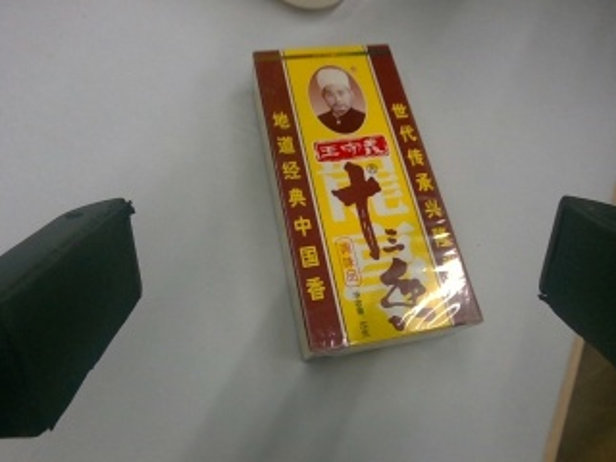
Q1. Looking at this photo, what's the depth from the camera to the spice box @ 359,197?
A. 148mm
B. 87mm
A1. A.

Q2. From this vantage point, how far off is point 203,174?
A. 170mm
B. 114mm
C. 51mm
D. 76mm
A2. A.

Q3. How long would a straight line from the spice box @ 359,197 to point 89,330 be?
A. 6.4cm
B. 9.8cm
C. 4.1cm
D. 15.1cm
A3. B.

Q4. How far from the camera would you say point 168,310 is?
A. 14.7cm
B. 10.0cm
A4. A.

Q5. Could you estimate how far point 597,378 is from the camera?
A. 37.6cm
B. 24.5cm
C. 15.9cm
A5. C.

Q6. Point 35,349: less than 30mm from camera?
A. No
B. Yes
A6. A.

